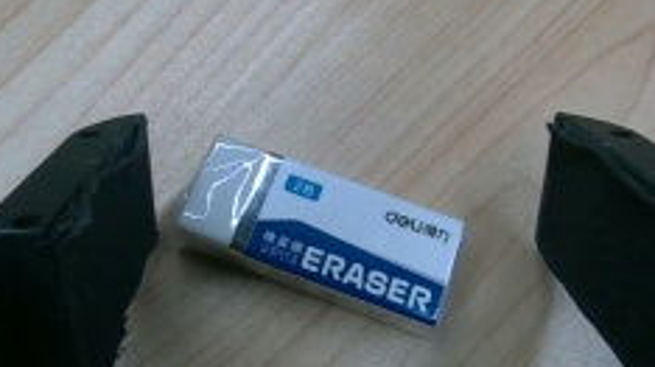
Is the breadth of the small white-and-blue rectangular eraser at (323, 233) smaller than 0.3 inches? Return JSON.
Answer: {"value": false}
